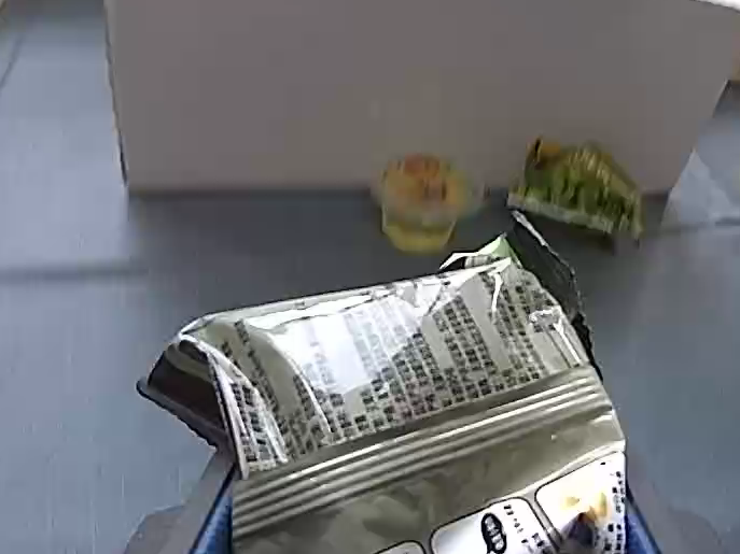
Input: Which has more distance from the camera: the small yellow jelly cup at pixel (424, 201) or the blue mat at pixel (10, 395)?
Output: the small yellow jelly cup
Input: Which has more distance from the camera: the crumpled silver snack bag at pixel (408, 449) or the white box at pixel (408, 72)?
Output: the white box
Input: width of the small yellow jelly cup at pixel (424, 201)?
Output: 0.039 metres
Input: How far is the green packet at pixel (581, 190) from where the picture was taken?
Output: 0.293 metres
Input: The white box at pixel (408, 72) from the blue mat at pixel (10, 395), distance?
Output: 0.202 metres
